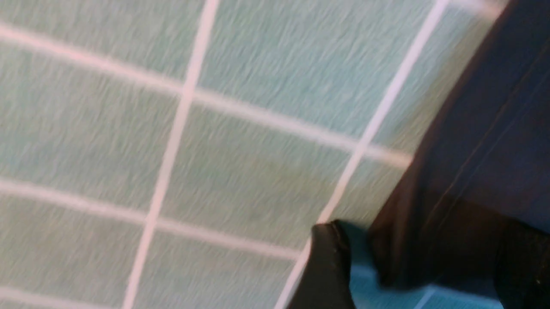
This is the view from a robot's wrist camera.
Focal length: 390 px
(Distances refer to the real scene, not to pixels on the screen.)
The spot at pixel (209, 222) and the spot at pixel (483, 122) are 8.6 centimetres apart.
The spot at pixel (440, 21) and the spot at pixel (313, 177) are 5.4 centimetres apart.
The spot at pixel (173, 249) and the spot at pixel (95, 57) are 6.4 centimetres apart.
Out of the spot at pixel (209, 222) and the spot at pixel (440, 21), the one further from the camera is the spot at pixel (209, 222).
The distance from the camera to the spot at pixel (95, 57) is 9.9 centimetres.
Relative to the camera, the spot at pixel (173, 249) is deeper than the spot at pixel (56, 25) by 3.3 centimetres.
